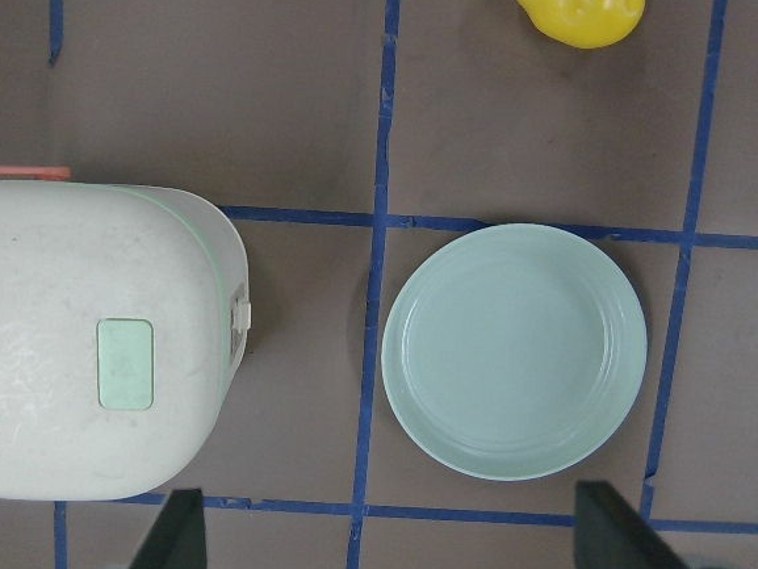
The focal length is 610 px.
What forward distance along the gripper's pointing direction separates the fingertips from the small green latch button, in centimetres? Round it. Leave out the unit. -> 13
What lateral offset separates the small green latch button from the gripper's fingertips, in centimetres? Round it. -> 12 left
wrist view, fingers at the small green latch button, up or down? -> up
